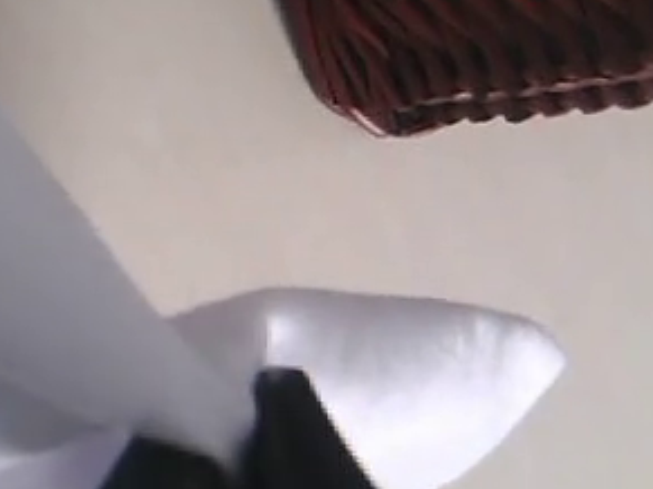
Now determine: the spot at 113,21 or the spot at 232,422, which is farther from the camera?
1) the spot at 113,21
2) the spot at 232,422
1
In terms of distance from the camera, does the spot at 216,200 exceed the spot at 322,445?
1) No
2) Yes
2
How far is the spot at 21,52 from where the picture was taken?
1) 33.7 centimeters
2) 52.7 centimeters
1
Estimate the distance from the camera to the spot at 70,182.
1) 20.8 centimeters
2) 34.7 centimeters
2
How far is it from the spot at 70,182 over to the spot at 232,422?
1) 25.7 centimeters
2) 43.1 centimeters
1
